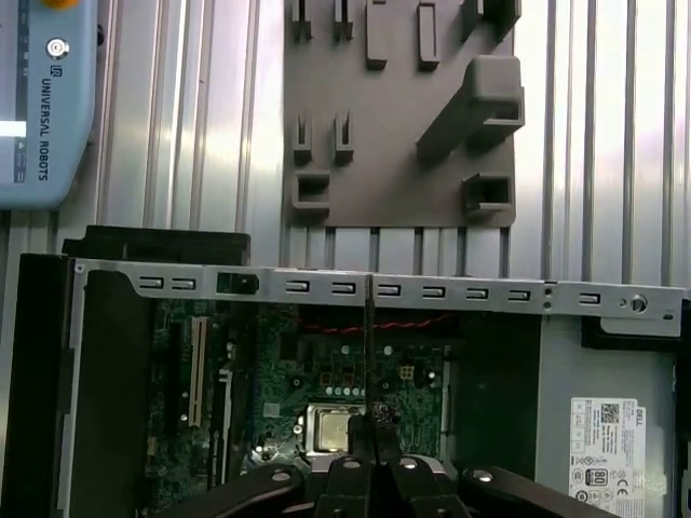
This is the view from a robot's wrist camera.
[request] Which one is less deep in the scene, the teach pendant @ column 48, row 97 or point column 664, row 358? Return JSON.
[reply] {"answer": "point column 664, row 358"}
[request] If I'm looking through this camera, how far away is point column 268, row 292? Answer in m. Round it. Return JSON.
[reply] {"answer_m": 0.20}
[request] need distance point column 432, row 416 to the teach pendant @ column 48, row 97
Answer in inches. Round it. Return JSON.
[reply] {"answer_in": 16}
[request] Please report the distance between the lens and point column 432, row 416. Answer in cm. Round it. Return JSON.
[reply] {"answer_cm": 36}
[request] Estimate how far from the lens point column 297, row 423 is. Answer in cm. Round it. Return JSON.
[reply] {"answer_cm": 36}
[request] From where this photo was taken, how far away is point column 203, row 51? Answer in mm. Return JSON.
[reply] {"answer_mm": 376}
